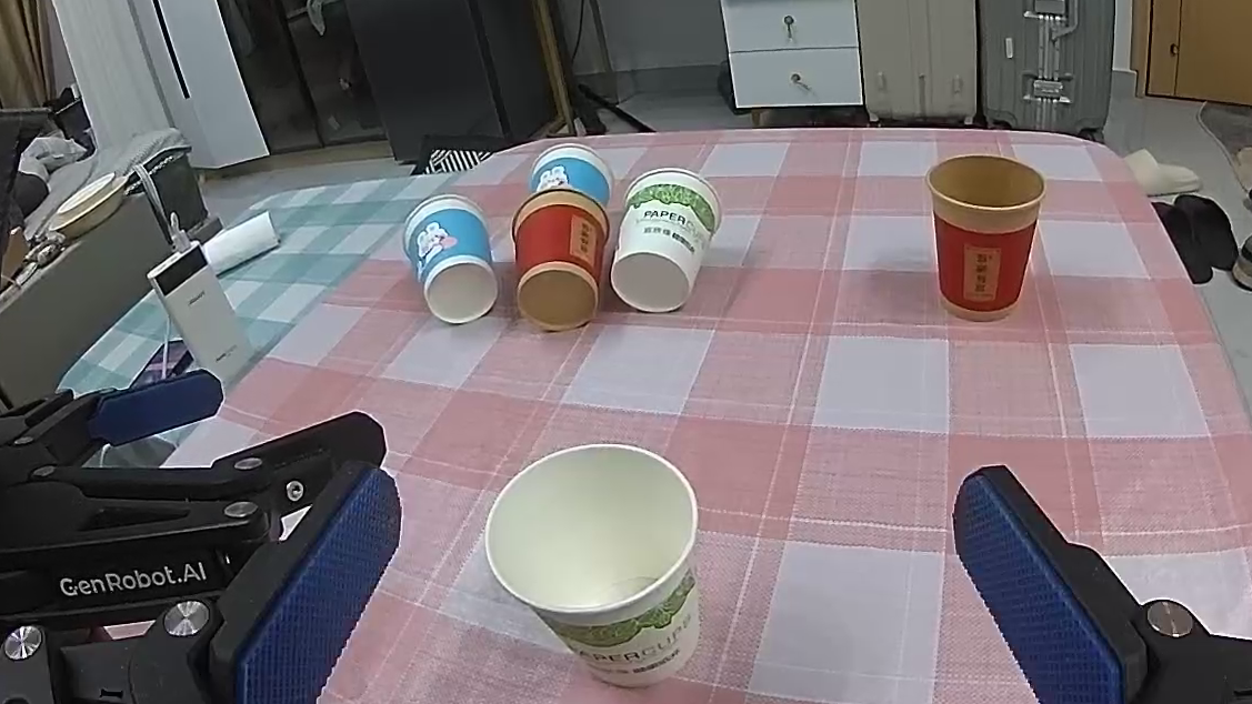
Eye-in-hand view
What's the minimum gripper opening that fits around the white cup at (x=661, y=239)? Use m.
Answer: Approximately 0.063m.
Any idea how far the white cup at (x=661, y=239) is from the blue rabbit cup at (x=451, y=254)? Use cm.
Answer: Approximately 15.5cm.
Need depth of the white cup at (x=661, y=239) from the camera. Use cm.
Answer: Approximately 44.3cm.
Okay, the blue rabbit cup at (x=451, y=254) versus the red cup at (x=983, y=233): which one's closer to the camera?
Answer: The red cup.
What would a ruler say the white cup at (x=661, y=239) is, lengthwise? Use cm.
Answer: Approximately 10.6cm.
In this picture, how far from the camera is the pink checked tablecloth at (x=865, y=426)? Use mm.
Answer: Approximately 346mm.
